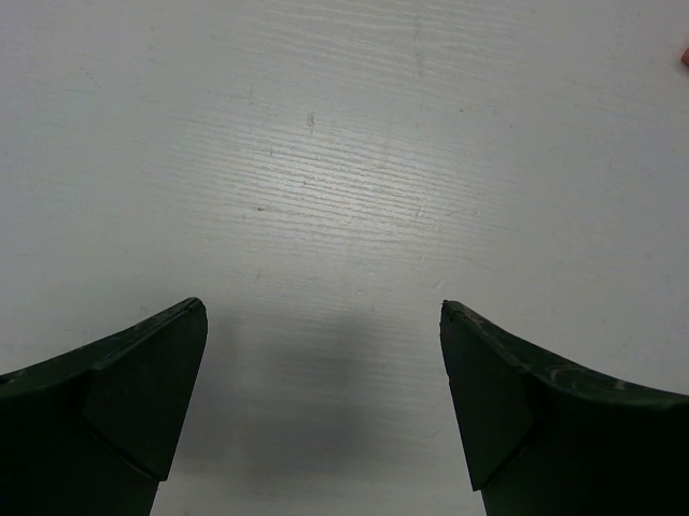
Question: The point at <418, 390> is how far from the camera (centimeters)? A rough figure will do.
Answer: 22 centimeters

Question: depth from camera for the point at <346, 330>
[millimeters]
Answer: 216 millimeters

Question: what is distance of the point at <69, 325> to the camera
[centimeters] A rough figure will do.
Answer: 20 centimeters

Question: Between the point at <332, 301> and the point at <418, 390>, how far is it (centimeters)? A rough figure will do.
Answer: 7 centimeters

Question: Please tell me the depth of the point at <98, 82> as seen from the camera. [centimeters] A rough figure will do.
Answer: 20 centimeters

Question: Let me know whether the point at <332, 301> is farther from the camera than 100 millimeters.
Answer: yes

